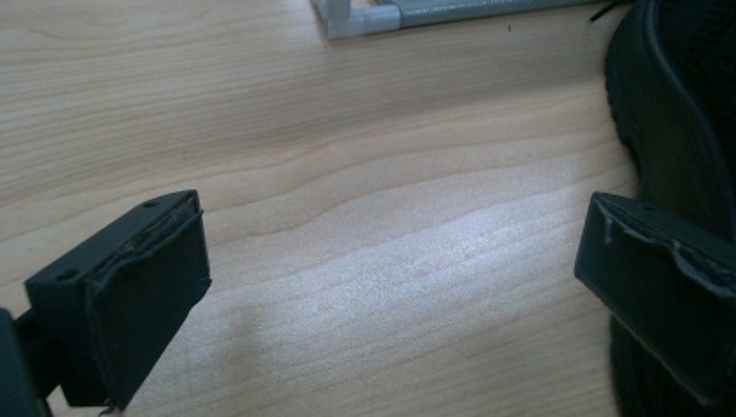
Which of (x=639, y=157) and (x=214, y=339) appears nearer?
(x=214, y=339)

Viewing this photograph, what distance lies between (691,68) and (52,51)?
262 millimetres

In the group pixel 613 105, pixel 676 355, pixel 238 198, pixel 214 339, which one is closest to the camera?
pixel 676 355

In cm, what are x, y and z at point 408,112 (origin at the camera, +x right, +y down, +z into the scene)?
(1.7, -4.1, 15.9)

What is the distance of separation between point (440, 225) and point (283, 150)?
6.6 cm

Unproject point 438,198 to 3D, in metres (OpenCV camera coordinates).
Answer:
(0.026, -0.004, 0.139)

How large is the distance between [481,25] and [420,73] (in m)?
0.05

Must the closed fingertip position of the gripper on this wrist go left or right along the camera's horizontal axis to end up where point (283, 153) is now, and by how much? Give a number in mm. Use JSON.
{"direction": "left", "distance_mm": 42}

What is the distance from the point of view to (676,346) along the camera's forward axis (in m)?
0.07

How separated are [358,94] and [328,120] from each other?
1.9 centimetres

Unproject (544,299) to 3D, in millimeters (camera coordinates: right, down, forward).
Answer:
(58, 30, 123)

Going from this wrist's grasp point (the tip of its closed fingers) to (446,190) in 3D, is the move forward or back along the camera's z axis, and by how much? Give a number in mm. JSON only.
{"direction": "forward", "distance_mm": 30}

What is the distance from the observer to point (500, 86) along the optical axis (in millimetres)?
171

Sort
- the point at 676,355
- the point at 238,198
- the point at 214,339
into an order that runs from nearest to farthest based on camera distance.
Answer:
the point at 676,355 < the point at 214,339 < the point at 238,198

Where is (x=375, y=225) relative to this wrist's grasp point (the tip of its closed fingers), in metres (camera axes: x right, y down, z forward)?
(-0.007, 0.004, 0.021)

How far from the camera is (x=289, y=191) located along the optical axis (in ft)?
0.45

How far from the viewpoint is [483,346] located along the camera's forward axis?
0.12m

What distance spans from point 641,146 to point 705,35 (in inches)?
1.74

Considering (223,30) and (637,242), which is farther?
(223,30)

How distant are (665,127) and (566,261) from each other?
0.221 ft

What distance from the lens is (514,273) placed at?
127 millimetres

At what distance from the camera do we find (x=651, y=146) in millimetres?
146

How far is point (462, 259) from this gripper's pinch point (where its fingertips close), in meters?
0.03

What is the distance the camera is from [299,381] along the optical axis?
0.351 ft

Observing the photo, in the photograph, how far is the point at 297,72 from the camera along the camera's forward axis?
0.17m

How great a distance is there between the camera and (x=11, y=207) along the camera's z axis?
0.418 feet

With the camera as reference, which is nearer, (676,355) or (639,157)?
(676,355)
